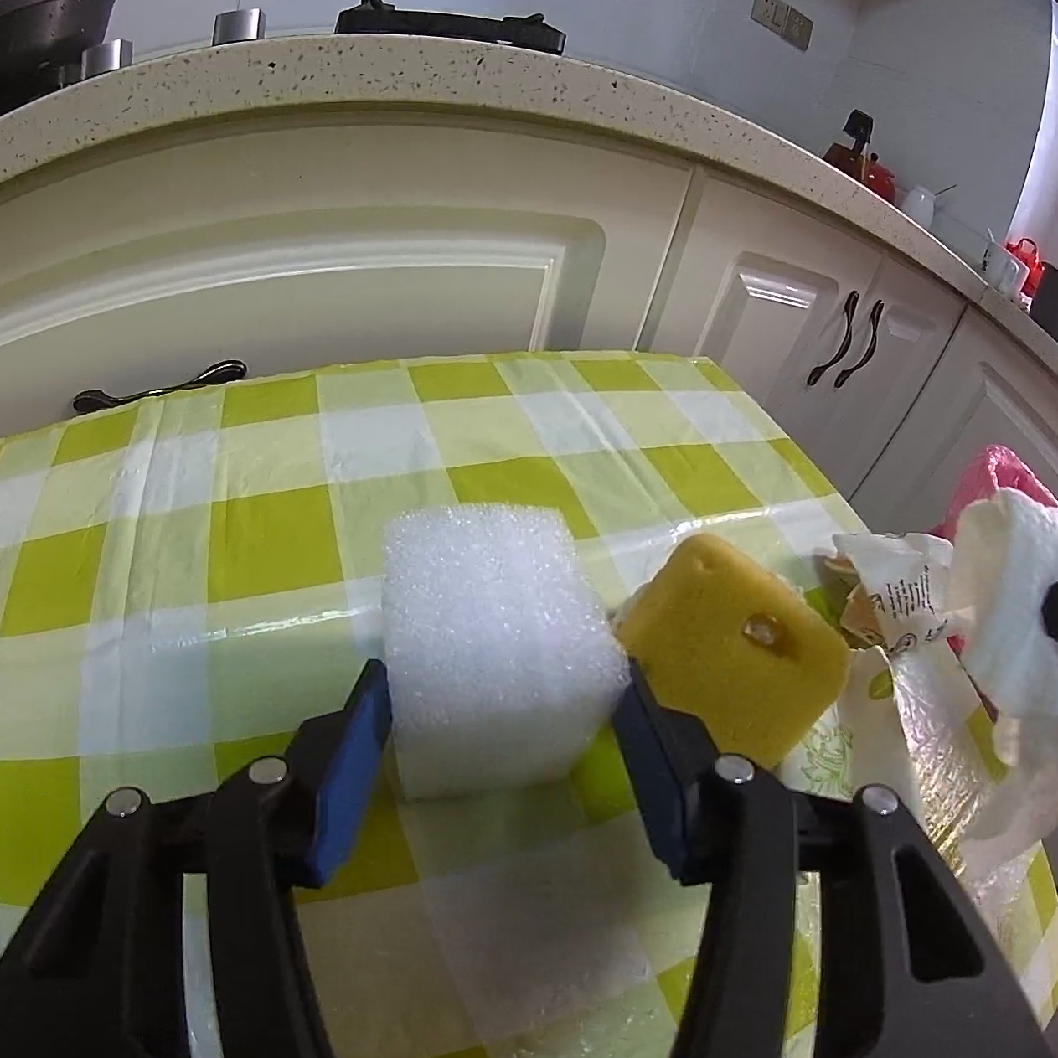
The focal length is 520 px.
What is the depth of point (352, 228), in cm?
25.2
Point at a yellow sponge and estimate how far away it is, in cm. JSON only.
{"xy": [730, 645], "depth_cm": 12.5}
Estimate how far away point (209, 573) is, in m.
0.185
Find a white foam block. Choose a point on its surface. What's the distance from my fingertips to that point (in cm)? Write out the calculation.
Where the fingertips would meet: pixel (501, 679), depth ≈ 13.1 cm
White foam block: pixel (506, 664), depth ≈ 11.0 cm
Forward = object depth - fingertip depth = 11.0 - 13.1 = -2.1 cm
Right of the fingertips ≈ 0.1 cm
Down from the fingertips ≈ -0.9 cm
Straight-line distance = sqrt(forward^2 + right^2 + down^2) = sqrt((-2.1)^2 + 0.1^2 + (-0.9)^2) = 2.3 cm
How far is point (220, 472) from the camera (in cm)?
22.2
